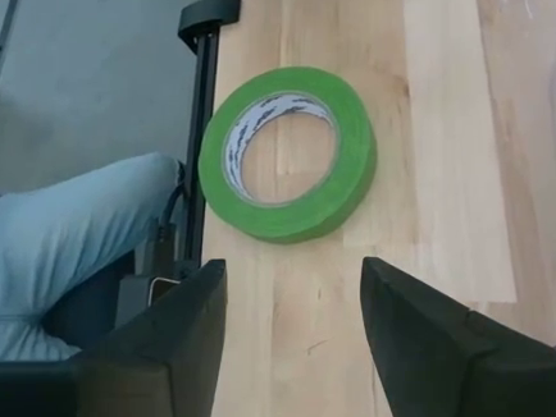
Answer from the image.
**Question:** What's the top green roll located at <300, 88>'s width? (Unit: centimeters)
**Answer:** Somewhere near 11.9 cm.

